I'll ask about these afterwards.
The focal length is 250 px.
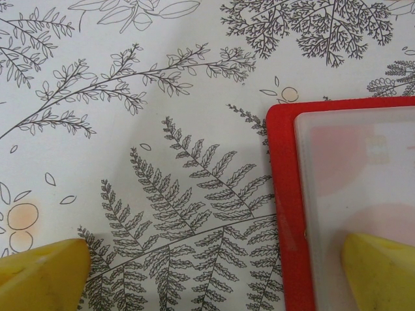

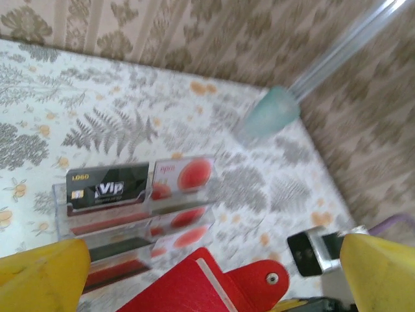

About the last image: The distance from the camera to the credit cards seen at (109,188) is 0.277 m.
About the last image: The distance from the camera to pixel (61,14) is 0.414 m.
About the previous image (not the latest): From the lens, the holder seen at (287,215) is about 0.100 m away.
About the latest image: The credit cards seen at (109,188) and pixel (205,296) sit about 0.164 m from each other.
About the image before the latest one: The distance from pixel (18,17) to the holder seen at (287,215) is 0.156 m.
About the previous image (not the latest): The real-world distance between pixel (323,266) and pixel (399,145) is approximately 0.057 m.
